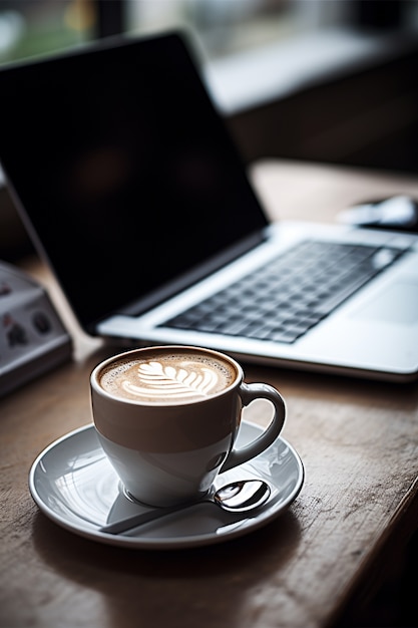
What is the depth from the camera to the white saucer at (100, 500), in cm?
54.1
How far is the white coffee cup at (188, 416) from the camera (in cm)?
52.0
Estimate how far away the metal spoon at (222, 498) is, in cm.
53.0
